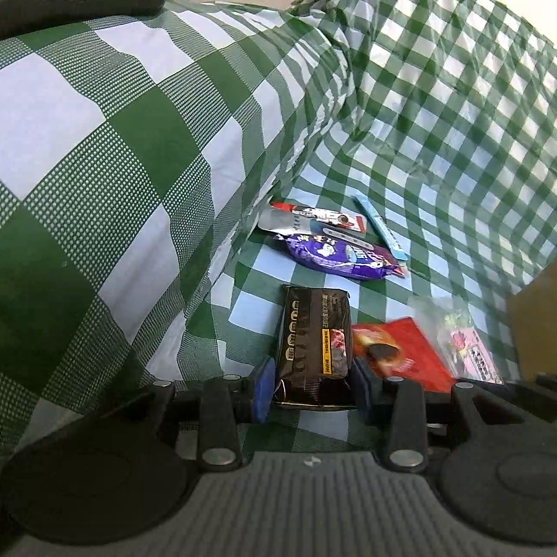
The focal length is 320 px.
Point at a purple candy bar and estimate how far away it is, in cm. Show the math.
Location: (319, 252)
Edges: (330, 273), (339, 239)
Size in the image = √((339 - 330)² + (273 - 239)²) = 35 px
Physical size ≈ 3.2 cm
Depth = focal length × physical size / size in the image = 320 × 3.2 / 35 = 29.3 cm
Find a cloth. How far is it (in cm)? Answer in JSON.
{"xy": [136, 145], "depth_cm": 6.7}
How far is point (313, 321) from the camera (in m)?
0.17
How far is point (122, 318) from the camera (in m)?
0.07
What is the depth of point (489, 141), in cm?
45.5
